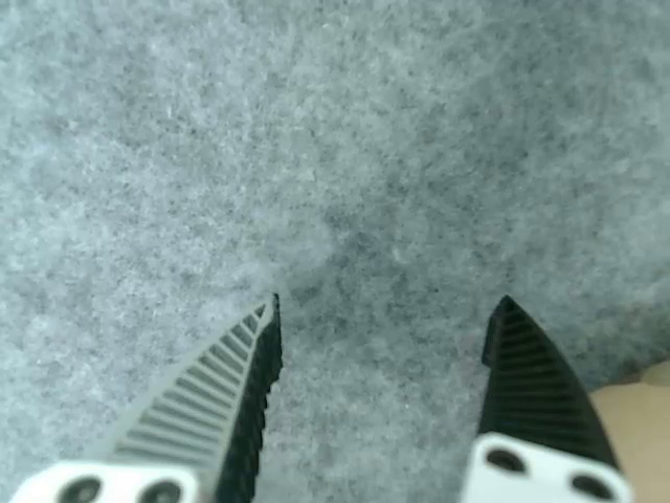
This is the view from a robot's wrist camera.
Prompt: In the actual world, the spot at (444, 331) is how far from the spot at (469, 403)? (Unit: centimeters) A rough figure will do. Digits only.
Response: 3

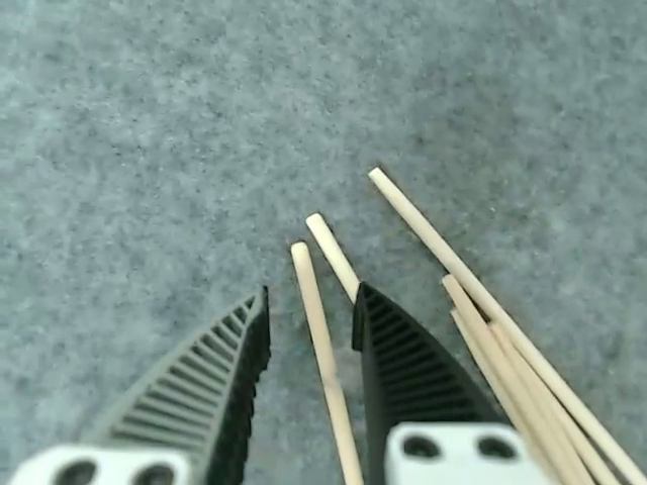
Prompt: In the actual world, the spot at (47, 117) is how far from the spot at (126, 261)? (Unit: centimeters) A rough figure will do. Digits only.
Response: 5

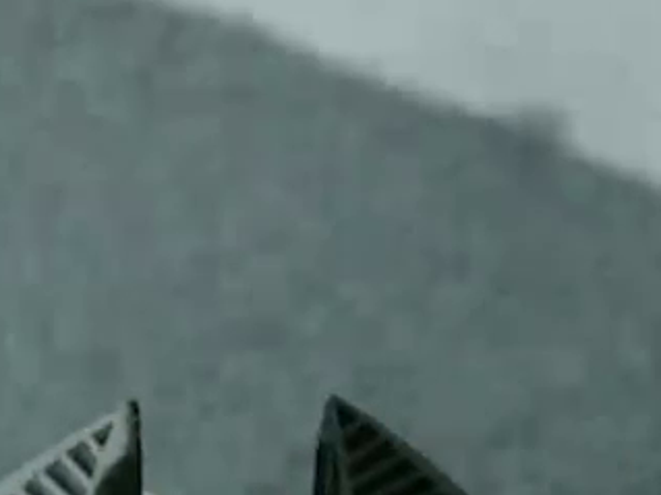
Prompt: In the actual world, the spot at (446, 373) is how far from the spot at (342, 322)? (Unit: centimeters) A rough figure will do. Digits only.
Response: 4

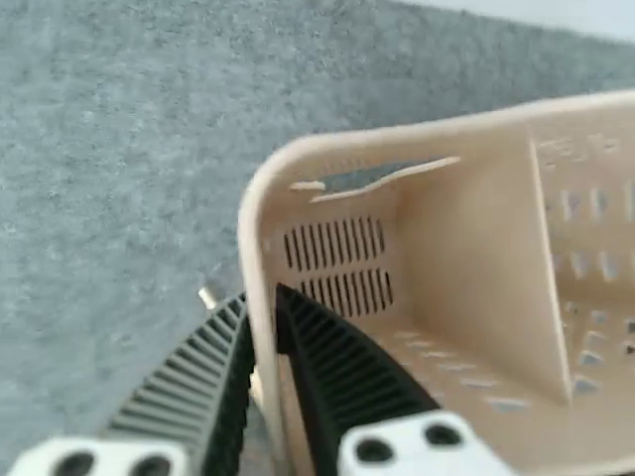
Prompt: In the actual world, the spot at (103, 65) is how far from the spot at (177, 387)? (Unit: centimeters) A rough figure will do. Digits only.
Response: 22

